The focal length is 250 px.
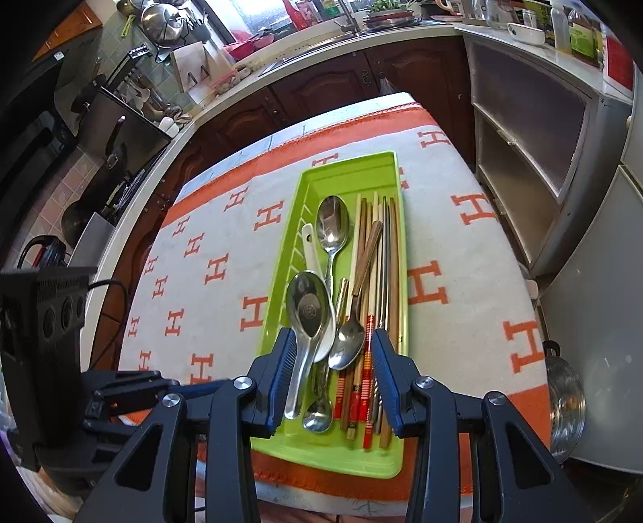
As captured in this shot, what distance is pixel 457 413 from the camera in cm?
6.6

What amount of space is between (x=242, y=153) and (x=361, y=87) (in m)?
0.539

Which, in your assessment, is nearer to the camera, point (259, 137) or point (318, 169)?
point (318, 169)

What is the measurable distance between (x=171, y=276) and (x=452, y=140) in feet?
3.694

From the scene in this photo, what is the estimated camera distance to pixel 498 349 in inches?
6.21

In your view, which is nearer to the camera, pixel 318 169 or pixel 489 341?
pixel 489 341

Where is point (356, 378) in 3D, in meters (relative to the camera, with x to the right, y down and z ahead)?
(0.019, 0.083, 0.185)

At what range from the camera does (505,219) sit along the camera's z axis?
0.802m

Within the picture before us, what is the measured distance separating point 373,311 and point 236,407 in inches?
6.20

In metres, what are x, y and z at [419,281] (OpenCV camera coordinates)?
(0.079, 0.006, 0.214)

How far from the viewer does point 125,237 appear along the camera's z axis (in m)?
0.475

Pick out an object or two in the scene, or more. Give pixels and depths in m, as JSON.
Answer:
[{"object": "white cloth", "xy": [225, 281], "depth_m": 0.315}, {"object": "smaller spoon", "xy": [348, 343], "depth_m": 0.193}, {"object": "white ceramic spoon", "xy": [309, 250], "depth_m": 0.230}]

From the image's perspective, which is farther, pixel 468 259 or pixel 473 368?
pixel 468 259

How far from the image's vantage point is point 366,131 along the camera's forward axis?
0.371m

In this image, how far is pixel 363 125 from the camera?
38.5cm

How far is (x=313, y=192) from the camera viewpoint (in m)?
0.301

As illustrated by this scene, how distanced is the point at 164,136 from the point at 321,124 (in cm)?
75.2

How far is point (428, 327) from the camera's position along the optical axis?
0.629 feet
